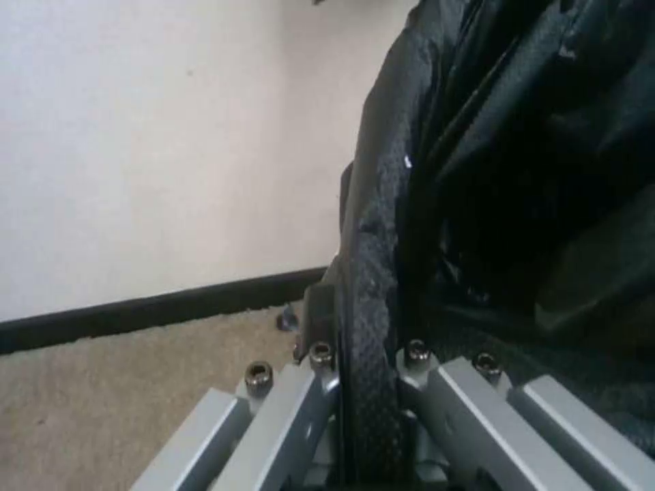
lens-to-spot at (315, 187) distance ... 51 cm
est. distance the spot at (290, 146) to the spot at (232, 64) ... 11 cm
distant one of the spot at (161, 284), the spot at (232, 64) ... The spot at (161, 284)
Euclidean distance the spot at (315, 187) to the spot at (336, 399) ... 45 cm
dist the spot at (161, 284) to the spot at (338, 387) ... 55 cm
